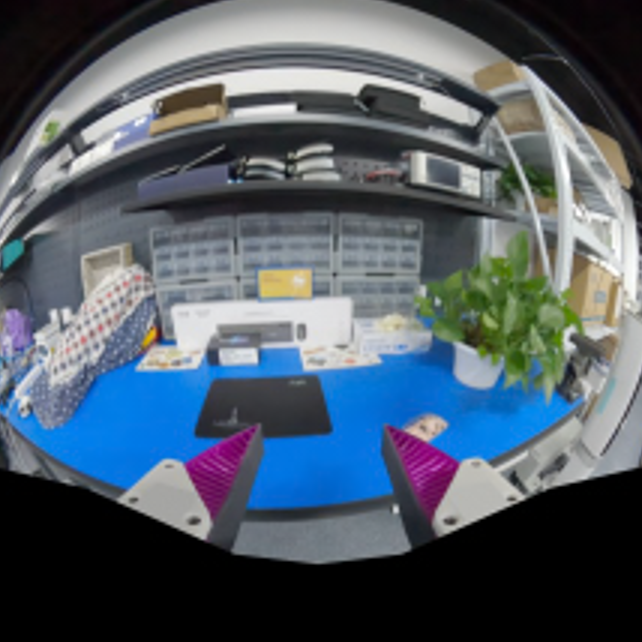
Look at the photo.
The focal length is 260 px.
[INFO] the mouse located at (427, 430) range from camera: 41.5 centimetres.
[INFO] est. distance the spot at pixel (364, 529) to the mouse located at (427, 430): 85.6 centimetres.
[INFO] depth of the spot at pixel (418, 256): 80.6 centimetres.
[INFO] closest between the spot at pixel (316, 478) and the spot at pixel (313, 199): The spot at pixel (316, 478).
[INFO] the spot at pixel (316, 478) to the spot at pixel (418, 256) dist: 72.1 centimetres.
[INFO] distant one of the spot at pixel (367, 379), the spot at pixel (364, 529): The spot at pixel (364, 529).
